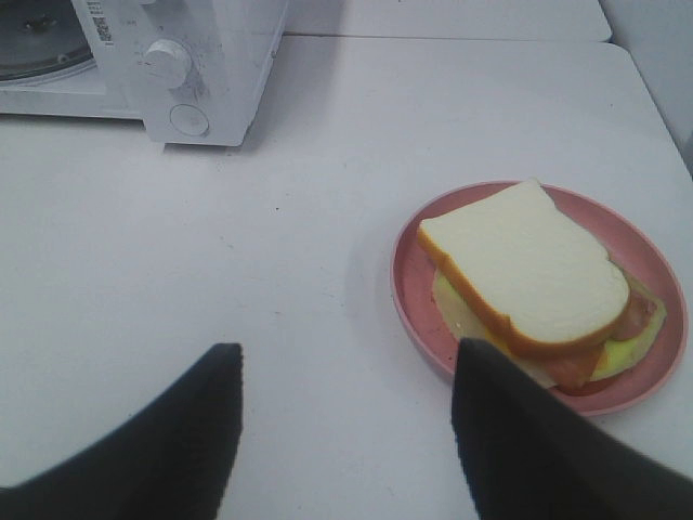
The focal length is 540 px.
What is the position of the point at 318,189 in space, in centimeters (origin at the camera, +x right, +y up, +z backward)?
(-2.6, 4.9, -51.0)

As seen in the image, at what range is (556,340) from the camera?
331 mm

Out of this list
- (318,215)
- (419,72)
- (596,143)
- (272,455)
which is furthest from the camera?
(419,72)

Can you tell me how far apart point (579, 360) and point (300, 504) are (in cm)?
19.3

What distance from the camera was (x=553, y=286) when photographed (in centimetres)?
35.5

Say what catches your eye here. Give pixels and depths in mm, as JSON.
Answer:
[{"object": "round pink plate", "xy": [418, 243], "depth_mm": 411}, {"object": "soft white-bread sandwich", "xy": [525, 283], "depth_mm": 359}]

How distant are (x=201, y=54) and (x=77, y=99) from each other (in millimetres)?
168

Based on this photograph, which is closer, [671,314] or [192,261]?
[671,314]

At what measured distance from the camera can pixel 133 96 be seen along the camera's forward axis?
0.497 meters

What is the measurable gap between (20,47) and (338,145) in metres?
0.351

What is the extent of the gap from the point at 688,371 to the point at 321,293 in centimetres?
26.7

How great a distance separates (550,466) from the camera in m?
0.072

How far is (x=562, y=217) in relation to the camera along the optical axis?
39.6 cm

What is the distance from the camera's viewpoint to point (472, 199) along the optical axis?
0.455 m

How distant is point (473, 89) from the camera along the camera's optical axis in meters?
0.615

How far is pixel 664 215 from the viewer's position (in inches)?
18.90

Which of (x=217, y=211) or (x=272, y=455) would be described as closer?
(x=272, y=455)

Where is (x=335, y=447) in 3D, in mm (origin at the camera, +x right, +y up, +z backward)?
(-7, -133, -348)
